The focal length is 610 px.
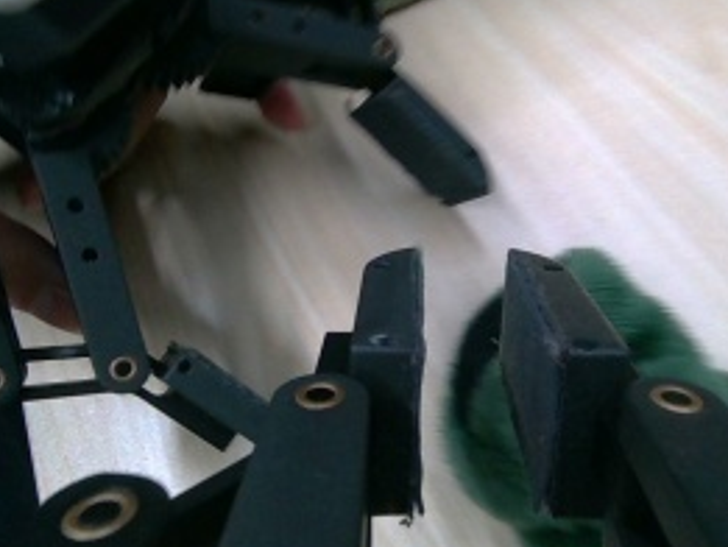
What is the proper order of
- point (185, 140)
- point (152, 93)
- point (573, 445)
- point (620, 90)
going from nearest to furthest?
1. point (573, 445)
2. point (152, 93)
3. point (620, 90)
4. point (185, 140)

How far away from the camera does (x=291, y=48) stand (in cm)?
14.6

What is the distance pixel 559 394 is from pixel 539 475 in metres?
0.013

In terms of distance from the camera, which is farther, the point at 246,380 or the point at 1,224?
the point at 246,380

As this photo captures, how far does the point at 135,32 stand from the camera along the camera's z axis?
124mm

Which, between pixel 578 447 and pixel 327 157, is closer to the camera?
pixel 578 447

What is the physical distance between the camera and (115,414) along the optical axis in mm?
173

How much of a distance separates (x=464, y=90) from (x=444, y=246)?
62 millimetres

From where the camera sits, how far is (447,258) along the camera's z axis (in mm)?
177

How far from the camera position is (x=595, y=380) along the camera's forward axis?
7.0 centimetres

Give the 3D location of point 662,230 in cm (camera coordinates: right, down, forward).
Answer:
(8.6, -1.2, 16.8)

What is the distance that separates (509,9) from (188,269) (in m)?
0.149

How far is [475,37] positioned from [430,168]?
7.6 cm

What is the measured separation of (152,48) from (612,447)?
117mm

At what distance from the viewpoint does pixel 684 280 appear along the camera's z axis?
160mm

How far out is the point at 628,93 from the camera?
19.3 cm

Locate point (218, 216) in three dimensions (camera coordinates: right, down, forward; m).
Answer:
(-0.047, -0.019, 0.200)

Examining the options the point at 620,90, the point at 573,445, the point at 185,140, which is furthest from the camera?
the point at 185,140

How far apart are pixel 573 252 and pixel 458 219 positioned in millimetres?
43

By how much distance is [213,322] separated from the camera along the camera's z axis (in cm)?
18.2

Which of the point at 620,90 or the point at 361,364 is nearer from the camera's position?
the point at 361,364

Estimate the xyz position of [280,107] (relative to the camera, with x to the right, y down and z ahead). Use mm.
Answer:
(-23, -46, 170)

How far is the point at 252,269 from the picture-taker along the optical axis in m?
0.188
